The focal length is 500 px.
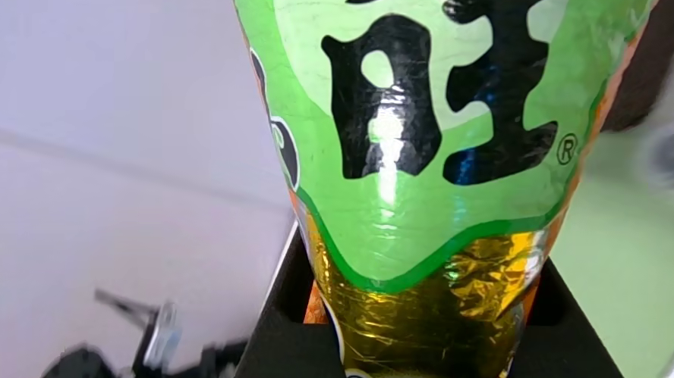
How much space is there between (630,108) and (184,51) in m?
0.57

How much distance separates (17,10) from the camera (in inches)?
24.37

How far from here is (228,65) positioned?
0.74 m

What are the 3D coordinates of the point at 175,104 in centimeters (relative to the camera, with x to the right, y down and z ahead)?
(-23.7, -12.4, 74.1)

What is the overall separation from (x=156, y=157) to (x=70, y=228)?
165 millimetres

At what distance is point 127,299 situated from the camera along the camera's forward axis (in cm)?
84.0

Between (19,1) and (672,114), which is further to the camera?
(19,1)

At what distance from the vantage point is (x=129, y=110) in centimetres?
71.8

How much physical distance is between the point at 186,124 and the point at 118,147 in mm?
101

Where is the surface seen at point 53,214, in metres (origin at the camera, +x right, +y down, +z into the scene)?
(-0.412, 0.038, 0.737)

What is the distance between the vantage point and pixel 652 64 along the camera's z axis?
41.6 cm

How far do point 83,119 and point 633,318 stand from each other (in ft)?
2.29

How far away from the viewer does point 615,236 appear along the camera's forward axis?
0.40 meters

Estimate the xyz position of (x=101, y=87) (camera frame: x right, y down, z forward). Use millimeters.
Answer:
(-322, -139, 692)

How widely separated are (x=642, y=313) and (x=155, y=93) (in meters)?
0.65

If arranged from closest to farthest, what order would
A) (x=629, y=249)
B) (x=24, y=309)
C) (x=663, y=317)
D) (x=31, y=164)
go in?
1. (x=663, y=317)
2. (x=629, y=249)
3. (x=31, y=164)
4. (x=24, y=309)

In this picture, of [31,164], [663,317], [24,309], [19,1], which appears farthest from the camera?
[24,309]

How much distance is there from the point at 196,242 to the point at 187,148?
169 millimetres

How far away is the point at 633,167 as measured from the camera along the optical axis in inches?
15.99

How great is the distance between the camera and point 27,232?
0.73 m

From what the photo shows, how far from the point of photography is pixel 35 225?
73.3 cm

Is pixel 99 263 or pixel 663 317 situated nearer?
pixel 663 317

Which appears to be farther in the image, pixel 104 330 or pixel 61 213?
pixel 104 330
